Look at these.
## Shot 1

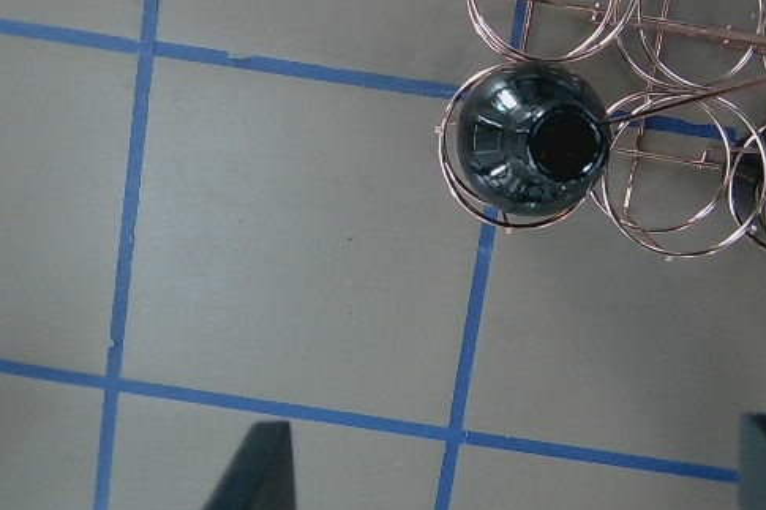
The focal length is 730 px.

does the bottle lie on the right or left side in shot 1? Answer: right
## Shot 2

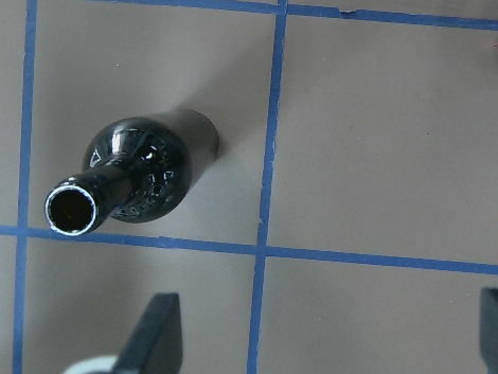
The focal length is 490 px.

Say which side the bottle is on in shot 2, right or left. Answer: left
